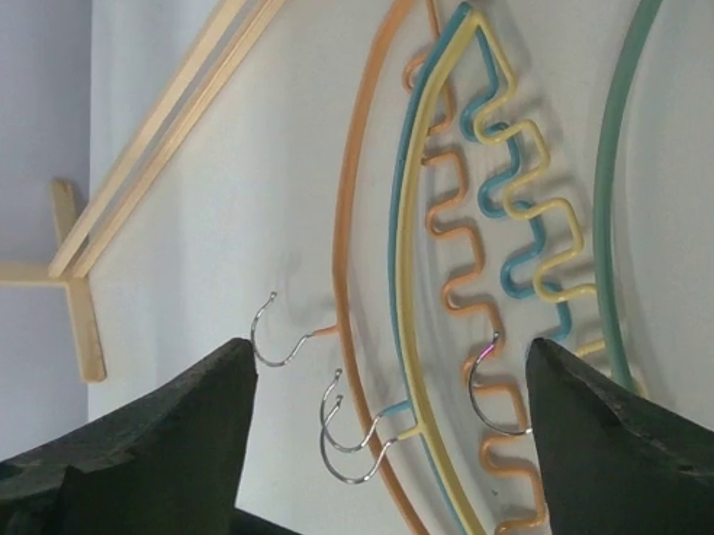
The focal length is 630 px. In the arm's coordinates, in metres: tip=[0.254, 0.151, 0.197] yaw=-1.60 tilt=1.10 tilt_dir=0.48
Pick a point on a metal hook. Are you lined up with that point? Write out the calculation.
Metal hook: pixel (510, 432)
Spot straight below the gripper: (676, 313)
Gap right in the image ~ -0.088 m
Gap up in the image ~ -0.070 m
Image right, in the arm's axes = (cos(yaw), sin(yaw)) = (cos(-1.60), sin(-1.60)) = (-0.029, -1.000)
Image up, in the arm's axes = (-sin(yaw), cos(yaw)) = (1.000, -0.029)
Move = gap right * image right + gap up * image up = -0.088 * (-0.029, -1.000) + (-0.070) * (1.000, -0.029) = (-0.067, 0.090) m
New position = tip + move = (0.254, 0.151) + (-0.067, 0.090) = (0.187, 0.241) m
Length of the move = sqrt((-0.067)**2 + 0.090**2) = 0.112 m
Lined up (within 0.02 m)? 0.112 >= 0.02, so no
